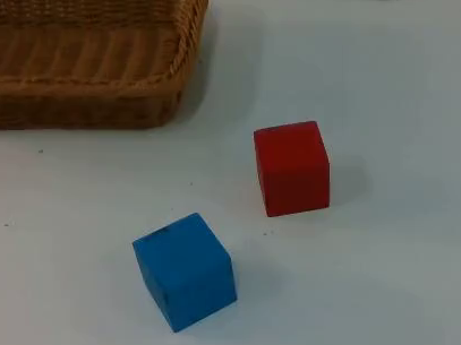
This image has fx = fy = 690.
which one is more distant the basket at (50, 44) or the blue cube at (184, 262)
the basket
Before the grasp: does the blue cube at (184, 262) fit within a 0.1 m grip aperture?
yes
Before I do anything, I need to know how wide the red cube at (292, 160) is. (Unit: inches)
about 2.0 in
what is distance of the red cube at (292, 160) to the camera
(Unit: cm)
about 50.1 cm
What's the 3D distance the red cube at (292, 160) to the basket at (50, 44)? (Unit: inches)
about 12.7 in
